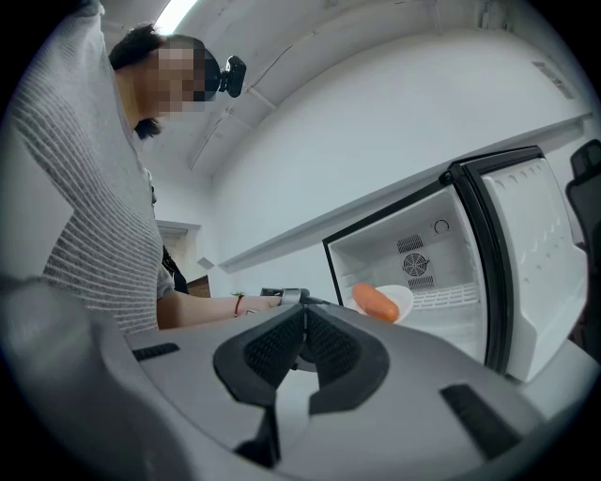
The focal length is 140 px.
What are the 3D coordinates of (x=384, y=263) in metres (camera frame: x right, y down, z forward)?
(0.321, 0.103, 0.511)

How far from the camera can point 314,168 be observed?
103.4cm

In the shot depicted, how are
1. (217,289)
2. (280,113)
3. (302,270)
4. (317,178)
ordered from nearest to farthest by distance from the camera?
(317,178), (302,270), (280,113), (217,289)

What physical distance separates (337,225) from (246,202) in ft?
3.519

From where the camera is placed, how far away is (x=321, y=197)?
3.239 ft

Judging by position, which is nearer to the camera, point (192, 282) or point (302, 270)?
point (302, 270)

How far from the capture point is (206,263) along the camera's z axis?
1.938 metres

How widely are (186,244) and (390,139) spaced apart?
13.990ft

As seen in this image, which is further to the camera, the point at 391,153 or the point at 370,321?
the point at 391,153

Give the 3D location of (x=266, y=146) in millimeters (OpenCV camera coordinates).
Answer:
(-411, -1021, 1400)

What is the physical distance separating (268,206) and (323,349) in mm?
1326

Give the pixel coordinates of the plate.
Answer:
(395, 299)

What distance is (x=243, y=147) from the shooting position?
1696mm

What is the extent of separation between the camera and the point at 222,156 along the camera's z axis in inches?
76.39

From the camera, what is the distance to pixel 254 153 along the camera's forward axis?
5.018 ft

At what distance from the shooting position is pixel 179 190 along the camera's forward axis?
1761mm

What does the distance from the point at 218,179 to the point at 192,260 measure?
1878mm

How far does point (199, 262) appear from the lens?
1.952 m
